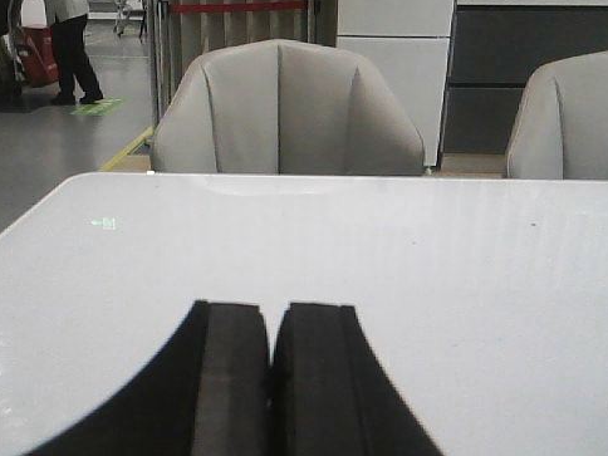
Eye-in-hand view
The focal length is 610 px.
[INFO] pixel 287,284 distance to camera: 60 centimetres.
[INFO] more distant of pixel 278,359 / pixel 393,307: Pixel 393,307.
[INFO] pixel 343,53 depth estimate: 119 centimetres.
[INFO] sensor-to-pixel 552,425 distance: 42 centimetres.
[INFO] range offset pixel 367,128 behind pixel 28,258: 49 centimetres.
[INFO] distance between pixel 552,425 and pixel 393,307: 17 centimetres.
